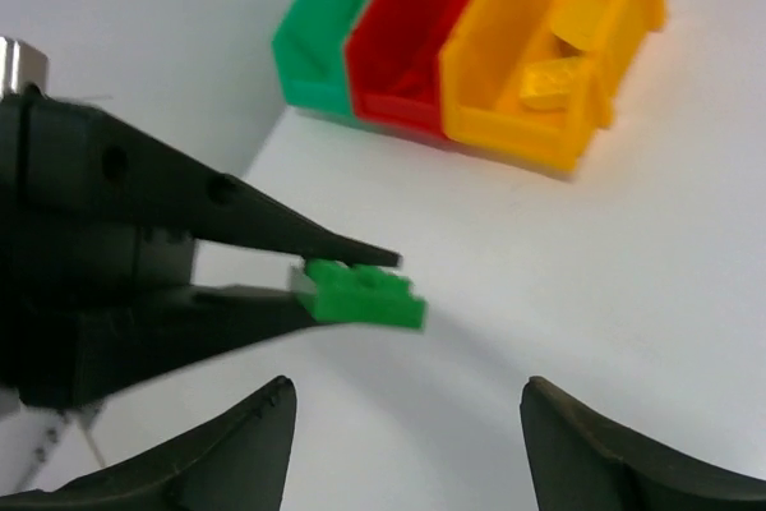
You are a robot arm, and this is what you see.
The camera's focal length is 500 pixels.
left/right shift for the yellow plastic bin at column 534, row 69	Right by 10.3 centimetres
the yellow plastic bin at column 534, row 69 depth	40.8 centimetres
